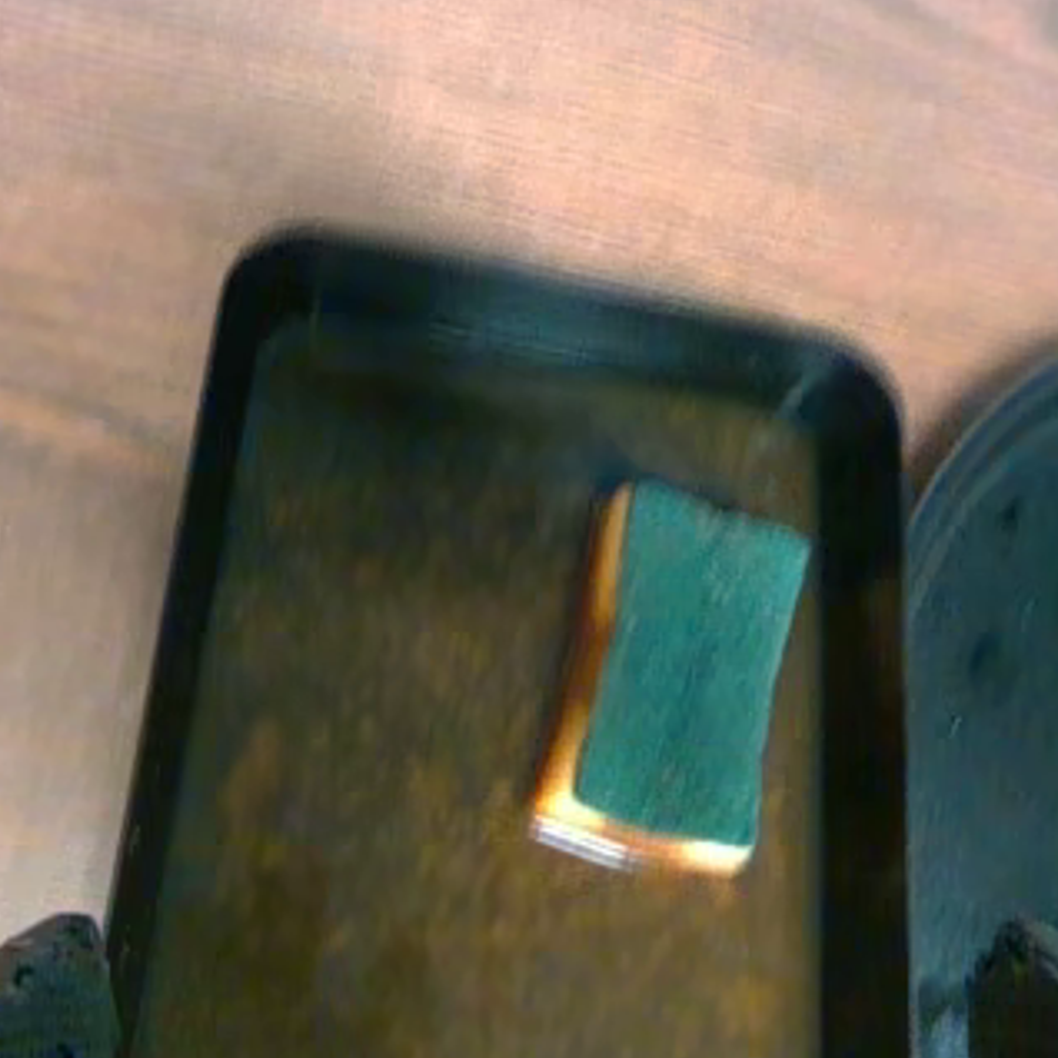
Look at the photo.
What's the actual width across the green sponge, in centimeters? A rough figure will do. Number only.
5

How far is the green sponge seen at 650,793 from the small rectangular black tray seen at 444,1009, in centimeters? A rough figure will do. Number only.
7

Actual length of the green sponge, please. [centimeters] A rough figure will do. Number only.
9

Which has the larger depth value, the round tray seen at 1056,830 or the small rectangular black tray seen at 444,1009?
round tray

